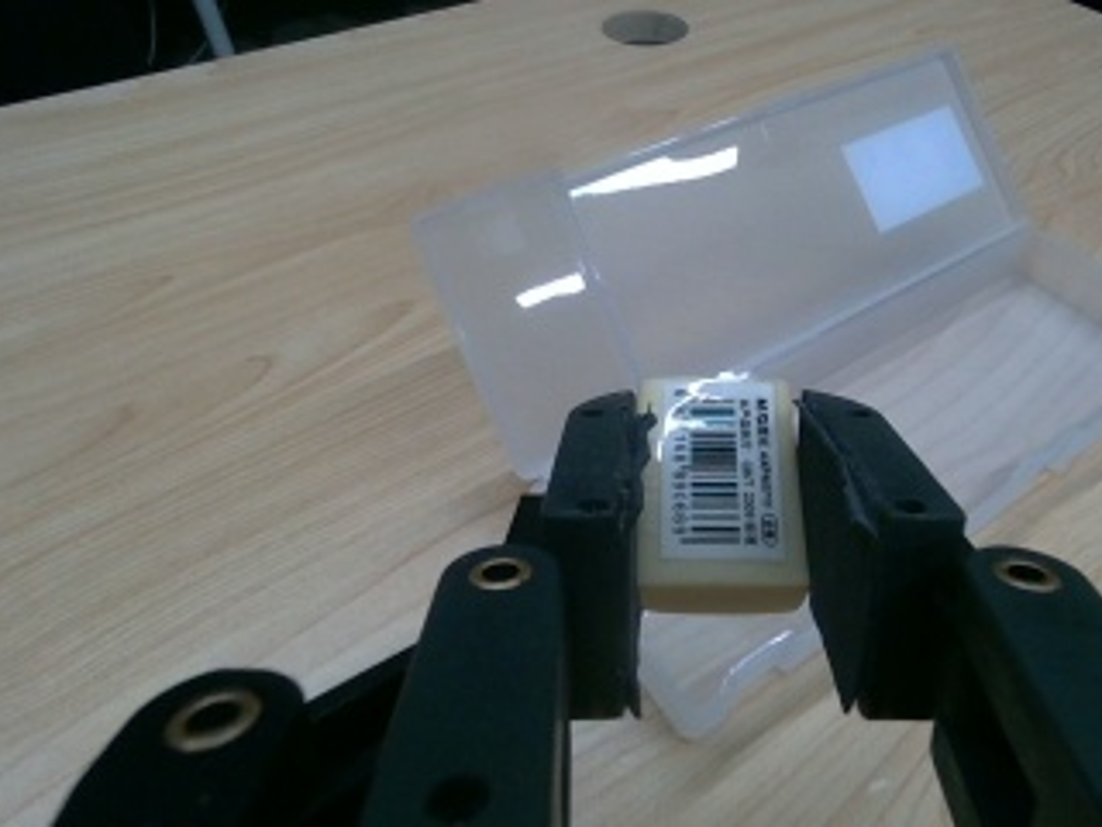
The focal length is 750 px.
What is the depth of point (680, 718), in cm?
17.1
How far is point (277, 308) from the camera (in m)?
0.265
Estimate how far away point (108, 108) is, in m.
0.356
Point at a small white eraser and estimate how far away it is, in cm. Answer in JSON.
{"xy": [721, 539], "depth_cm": 9.5}
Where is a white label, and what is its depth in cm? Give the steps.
Pixel: (718, 435)
Endpoints: (663, 473), (776, 469)
Span in pixels = √((776 - 663)² + (473 - 469)²) = 113 px
True span ≈ 1.5 cm
Distance = focal length · true span / span in pixels = 750 · 1.5 / 113 = 10.0 cm
